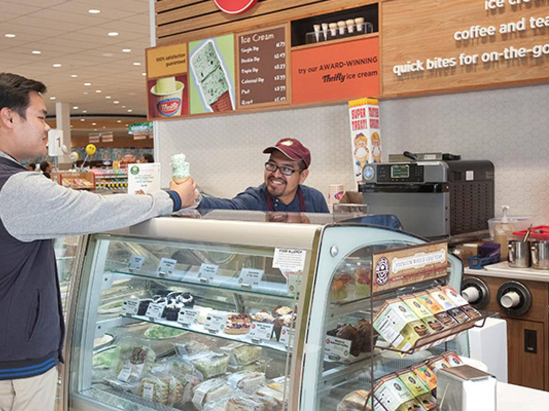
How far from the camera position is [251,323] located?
6.71ft

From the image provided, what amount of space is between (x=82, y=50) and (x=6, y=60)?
1.74 meters

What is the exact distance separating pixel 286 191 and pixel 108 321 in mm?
1302

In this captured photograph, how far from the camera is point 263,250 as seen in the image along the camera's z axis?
1803 mm

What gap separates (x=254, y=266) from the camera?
1990mm

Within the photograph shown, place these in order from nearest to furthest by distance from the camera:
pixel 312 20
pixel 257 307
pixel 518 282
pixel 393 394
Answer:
pixel 393 394 < pixel 257 307 < pixel 518 282 < pixel 312 20

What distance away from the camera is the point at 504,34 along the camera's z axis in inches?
155

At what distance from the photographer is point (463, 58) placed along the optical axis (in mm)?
4102

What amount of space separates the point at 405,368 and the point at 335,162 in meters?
3.28

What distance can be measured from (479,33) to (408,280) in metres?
2.74

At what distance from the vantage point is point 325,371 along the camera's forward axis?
1685 mm

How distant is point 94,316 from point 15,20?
278 inches

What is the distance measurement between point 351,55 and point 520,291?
199 centimetres

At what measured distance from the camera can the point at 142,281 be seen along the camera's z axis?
2361mm

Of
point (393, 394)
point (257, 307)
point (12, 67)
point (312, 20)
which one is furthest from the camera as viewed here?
point (12, 67)

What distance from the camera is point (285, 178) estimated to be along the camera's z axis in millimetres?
3288

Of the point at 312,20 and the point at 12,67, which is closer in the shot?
the point at 312,20

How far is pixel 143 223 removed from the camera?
6.85 ft

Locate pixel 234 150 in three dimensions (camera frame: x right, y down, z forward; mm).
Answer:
(-348, -473, 5614)

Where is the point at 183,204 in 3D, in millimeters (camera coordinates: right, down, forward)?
(-282, -2, 2000)

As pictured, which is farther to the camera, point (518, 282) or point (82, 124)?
point (82, 124)

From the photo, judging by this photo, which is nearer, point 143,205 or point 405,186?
point 143,205

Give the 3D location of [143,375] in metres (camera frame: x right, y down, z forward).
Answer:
(-0.46, 0.60, 2.27)
